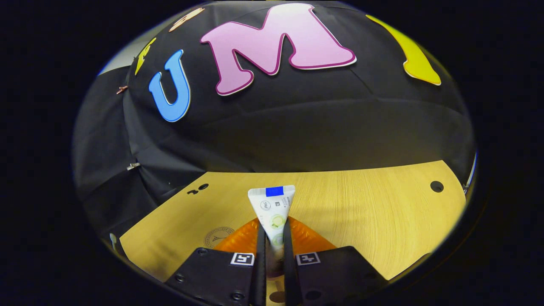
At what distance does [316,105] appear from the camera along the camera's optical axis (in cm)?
28.2

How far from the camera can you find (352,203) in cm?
24.8

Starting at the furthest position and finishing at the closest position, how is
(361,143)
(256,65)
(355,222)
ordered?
(361,143) > (256,65) > (355,222)

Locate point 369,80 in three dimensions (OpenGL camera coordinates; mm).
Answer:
(210, 186, -195)

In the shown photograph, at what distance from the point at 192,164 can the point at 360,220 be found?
0.812m

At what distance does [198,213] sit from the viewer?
37.3 cm

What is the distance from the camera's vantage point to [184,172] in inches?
28.99

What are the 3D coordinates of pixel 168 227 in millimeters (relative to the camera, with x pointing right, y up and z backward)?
(-375, -285, -315)

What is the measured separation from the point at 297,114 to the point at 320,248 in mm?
309

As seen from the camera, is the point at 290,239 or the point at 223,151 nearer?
the point at 290,239

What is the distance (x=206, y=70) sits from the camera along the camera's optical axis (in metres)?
0.297

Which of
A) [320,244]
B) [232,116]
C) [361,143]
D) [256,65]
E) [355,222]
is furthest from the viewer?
[232,116]

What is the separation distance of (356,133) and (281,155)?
23.2 cm

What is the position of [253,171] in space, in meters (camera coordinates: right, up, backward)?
(-0.079, -0.068, -0.551)

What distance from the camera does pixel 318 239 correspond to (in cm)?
8.3

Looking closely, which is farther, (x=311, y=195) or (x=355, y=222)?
(x=311, y=195)

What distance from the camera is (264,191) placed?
0.387 feet

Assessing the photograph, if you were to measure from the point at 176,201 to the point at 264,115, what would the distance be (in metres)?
0.597

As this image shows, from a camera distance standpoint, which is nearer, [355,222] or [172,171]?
[355,222]

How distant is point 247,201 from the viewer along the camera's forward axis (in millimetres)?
384

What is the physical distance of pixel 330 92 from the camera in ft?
0.825

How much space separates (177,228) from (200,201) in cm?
16.3

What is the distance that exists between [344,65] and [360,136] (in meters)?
0.195
